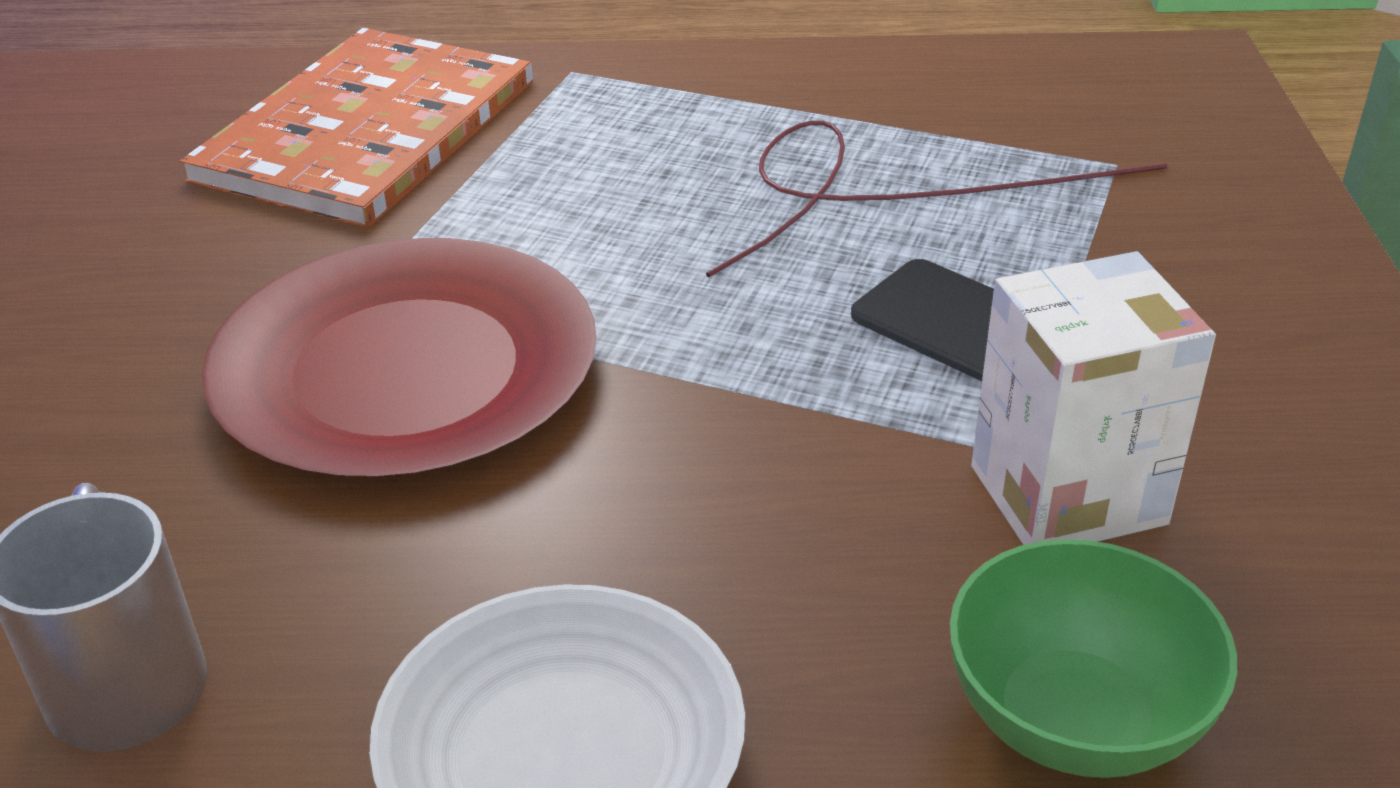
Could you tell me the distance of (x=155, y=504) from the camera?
2.601 feet

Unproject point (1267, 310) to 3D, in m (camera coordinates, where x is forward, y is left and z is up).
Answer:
(0.908, -0.338, 0.050)

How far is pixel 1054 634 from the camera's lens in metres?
0.700

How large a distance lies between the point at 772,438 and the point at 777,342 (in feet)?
0.281

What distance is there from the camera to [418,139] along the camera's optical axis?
41.36 inches

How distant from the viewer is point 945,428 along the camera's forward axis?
829 millimetres

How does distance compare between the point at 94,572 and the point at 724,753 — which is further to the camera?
the point at 94,572

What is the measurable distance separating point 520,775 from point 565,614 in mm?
82

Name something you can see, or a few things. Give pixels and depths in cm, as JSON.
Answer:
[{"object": "plate", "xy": [399, 356], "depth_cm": 88.0}, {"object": "mug", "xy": [109, 642], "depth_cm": 63.3}]

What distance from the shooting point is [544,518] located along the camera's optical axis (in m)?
0.780

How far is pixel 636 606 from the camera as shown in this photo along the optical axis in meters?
0.701

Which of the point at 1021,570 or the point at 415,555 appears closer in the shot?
the point at 1021,570

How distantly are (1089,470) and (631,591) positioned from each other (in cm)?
22.7

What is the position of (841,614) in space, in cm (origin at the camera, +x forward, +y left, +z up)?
(72.5, -6.7, -10.5)

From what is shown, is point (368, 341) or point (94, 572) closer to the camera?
point (94, 572)

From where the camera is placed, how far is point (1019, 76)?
114.2 cm

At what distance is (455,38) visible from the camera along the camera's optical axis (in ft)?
10.903

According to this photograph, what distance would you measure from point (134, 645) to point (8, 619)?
0.050 meters
